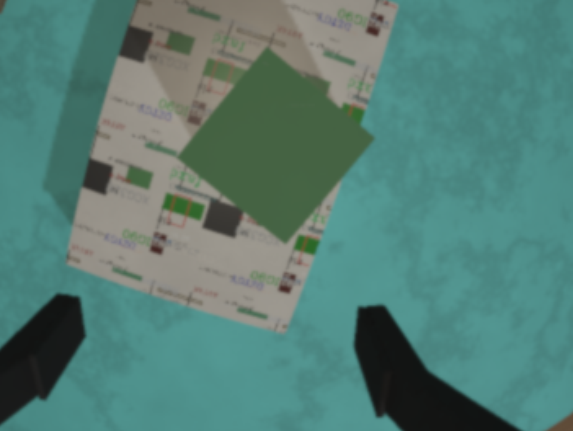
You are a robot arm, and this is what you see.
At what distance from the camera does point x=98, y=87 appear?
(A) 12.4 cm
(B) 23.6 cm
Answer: B
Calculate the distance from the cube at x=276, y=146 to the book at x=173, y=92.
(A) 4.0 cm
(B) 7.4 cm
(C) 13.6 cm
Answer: B
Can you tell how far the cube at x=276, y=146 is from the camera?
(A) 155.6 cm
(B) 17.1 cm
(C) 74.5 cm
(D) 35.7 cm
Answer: B
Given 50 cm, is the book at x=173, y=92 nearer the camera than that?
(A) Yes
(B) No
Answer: A
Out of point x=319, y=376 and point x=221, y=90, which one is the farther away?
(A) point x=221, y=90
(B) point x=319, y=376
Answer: B
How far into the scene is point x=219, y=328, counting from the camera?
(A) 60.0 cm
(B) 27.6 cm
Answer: B
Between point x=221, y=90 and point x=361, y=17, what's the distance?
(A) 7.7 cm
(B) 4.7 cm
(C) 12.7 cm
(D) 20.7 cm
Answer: A
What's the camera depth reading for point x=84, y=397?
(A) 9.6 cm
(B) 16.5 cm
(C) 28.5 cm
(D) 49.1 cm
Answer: C
